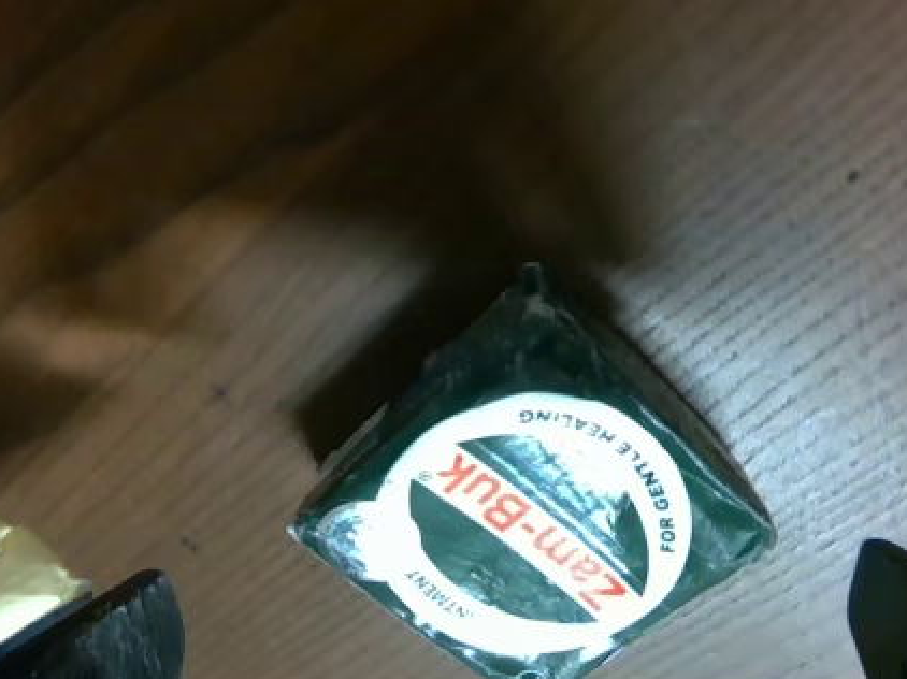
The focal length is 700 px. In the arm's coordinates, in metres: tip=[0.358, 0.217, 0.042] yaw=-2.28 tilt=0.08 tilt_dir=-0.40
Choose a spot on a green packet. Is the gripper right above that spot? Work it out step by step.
Green packet: at (531, 508)
Going straight down, the gripper lands at: (502, 519)
Error right in the image ≈ 0.004 m
Error up in the image ≈ 0.002 m
Image right, in the arm's axes = (cos(yaw), sin(yaw)) = (cos(-2.28), sin(-2.28)) = (-0.651, -0.759)
Image up, in the arm's axes = (-sin(yaw), cos(yaw)) = (0.759, -0.651)
Move = error right · image right + error up · image up = 0.004 · (-0.651, -0.759) + 0.002 · (0.759, -0.651) = (-0.001, -0.004) m
Target = tip + move = (0.358, 0.217) + (-0.001, -0.004) = (0.357, 0.213) m
Distance to move = √((-0.001)² + (-0.004)²) = 0.004 m
Lined up (within 0.02 m)? 0.004 < 0.02, so yes
